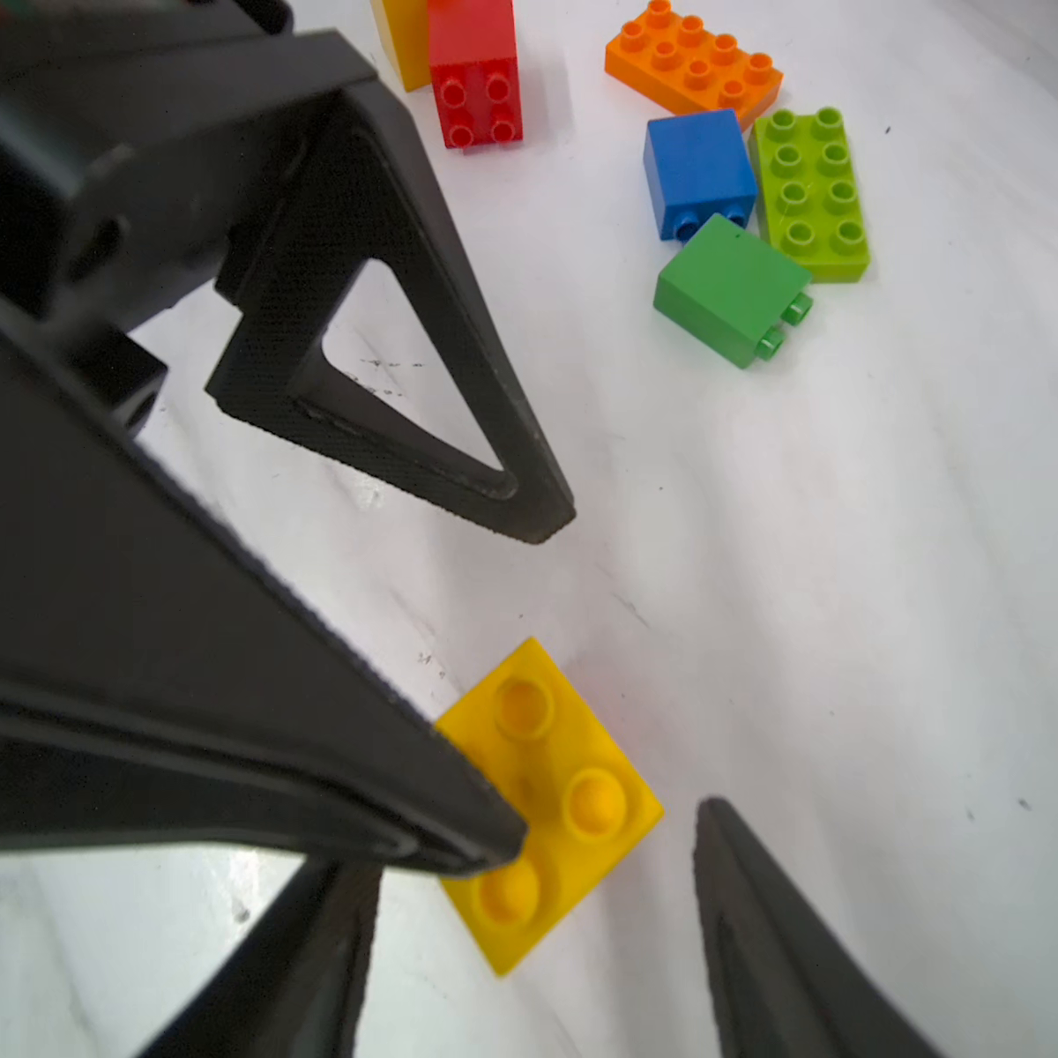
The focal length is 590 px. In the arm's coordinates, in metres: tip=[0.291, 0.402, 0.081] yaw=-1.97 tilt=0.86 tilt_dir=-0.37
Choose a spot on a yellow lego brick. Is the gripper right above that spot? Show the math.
Yellow lego brick: at (530, 733)
Where the gripper would land: (540, 844)
Gap right in the image ≈ -0.001 m
Gap up in the image ≈ 0.015 m
Image right, in the arm's axes = (cos(yaw), sin(yaw)) = (cos(-1.97), sin(-1.97)) = (-0.389, -0.921)
Image up, in the arm's axes = (-sin(yaw), cos(yaw)) = (0.921, -0.389)
Move = gap right · image right + gap up · image up = -0.001 · (-0.389, -0.921) + 0.015 · (0.921, -0.389) = (0.014, -0.005) m
Target = tip + move = (0.291, 0.402) + (0.014, -0.005) = (0.305, 0.397) m
Distance to move = √(0.014² + (-0.005)²) = 0.015 m
Lined up (within 0.02 m)? 0.015 < 0.02, so yes
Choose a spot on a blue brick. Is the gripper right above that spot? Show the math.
Blue brick: at (700, 174)
Where the gripper would land: (540, 844)
Gap right in the image ≈ 0.054 m
Gap up in the image ≈ 0.187 m
Image right, in the arm's axes = (cos(yaw), sin(yaw)) = (cos(-1.97), sin(-1.97)) = (-0.389, -0.921)
Image up, in the arm's axes = (-sin(yaw), cos(yaw)) = (0.921, -0.389)
Move = gap right · image right + gap up · image up = 0.054 · (-0.389, -0.921) + 0.187 · (0.921, -0.389) = (0.151, -0.122) m
Target = tip + move = (0.291, 0.402) + (0.151, -0.122) = (0.442, 0.280) m
Distance to move = √(0.151² + (-0.122)²) = 0.194 m
Lined up (within 0.02 m)? 0.194 ≥ 0.02, so no
